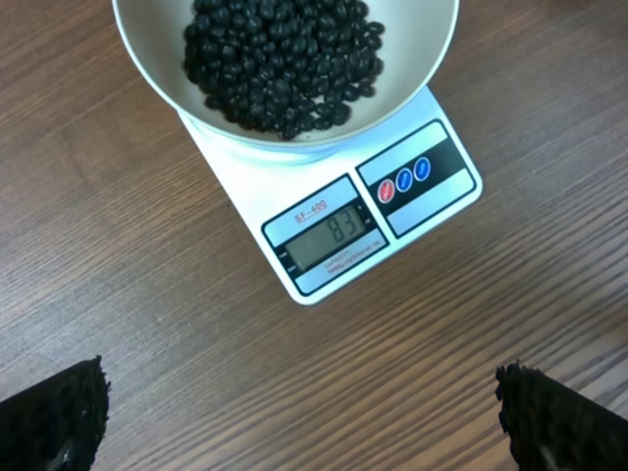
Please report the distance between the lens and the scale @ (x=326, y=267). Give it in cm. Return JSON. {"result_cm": 27.9}
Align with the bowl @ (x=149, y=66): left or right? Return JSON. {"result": "left"}
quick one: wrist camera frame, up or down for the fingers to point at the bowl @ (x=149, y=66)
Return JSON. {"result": "up"}
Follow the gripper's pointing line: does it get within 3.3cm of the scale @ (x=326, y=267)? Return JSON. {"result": false}
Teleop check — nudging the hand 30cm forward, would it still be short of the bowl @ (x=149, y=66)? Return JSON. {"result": false}
